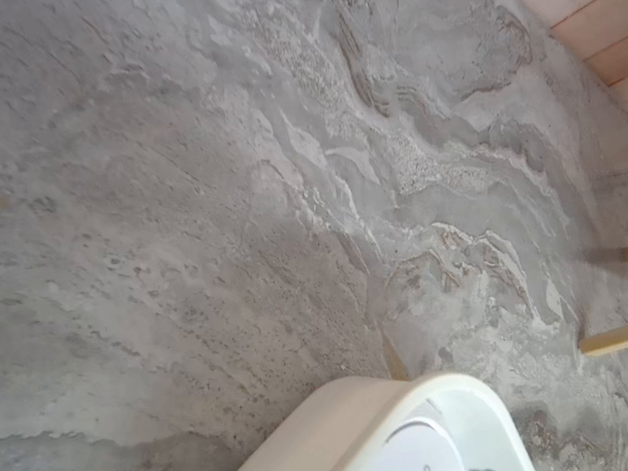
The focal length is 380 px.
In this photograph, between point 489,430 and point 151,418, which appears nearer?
point 151,418

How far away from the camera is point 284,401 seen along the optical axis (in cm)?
16.6

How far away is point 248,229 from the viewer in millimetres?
167

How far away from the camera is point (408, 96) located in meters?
0.235

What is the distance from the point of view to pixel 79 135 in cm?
13.4

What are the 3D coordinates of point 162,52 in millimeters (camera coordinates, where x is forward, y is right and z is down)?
(155, -60, -67)

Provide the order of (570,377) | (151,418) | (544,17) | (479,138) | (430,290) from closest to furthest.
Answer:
(151,418) < (430,290) < (479,138) < (570,377) < (544,17)

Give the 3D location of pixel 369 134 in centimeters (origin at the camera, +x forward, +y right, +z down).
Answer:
(21.3, 2.9, -5.1)

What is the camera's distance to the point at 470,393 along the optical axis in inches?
6.52

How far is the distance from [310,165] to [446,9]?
15.8 centimetres

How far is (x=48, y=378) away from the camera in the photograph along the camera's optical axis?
0.119m

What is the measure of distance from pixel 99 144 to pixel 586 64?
1.470 feet

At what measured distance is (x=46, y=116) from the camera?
0.129m

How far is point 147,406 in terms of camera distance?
13.4cm

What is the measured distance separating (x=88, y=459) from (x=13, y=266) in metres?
0.065

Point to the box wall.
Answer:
[297, 454]

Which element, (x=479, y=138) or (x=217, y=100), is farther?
(x=479, y=138)

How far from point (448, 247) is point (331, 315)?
98 mm
